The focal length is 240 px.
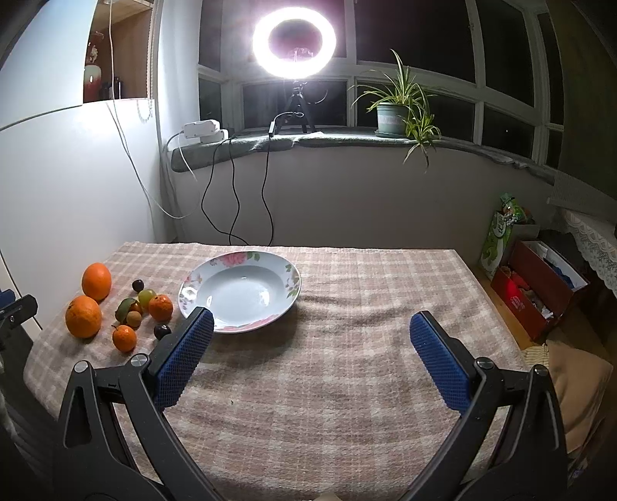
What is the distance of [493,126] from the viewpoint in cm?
111.9

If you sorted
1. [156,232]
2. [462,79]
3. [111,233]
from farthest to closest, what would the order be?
1. [462,79]
2. [156,232]
3. [111,233]

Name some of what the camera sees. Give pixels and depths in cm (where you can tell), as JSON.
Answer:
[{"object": "lit ring light", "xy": [294, 42]}, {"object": "white power strip", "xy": [202, 130], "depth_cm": 63.7}, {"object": "small tripod", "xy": [296, 110], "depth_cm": 70.3}, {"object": "potted spider plant", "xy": [399, 106], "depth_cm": 58.7}, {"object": "padded window sill", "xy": [347, 139]}]

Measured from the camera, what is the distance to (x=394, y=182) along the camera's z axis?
0.666 metres

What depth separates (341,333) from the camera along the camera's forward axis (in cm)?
28.3

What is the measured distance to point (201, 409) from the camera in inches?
7.06

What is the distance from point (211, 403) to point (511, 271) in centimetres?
90.8

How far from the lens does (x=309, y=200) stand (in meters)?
0.708

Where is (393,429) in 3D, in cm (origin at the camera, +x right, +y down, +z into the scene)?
(7.8, 17.5, 16.2)

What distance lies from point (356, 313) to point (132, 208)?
665 mm

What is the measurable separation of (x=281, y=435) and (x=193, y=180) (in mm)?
733

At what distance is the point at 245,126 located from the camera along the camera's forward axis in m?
1.336

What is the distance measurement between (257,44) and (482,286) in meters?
1.138

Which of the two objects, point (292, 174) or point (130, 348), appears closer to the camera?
point (130, 348)

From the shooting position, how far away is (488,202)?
664 mm

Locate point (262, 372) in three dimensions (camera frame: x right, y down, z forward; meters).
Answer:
(-0.052, 0.142, 0.228)

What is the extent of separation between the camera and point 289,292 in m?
0.314

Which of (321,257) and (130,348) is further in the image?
(321,257)
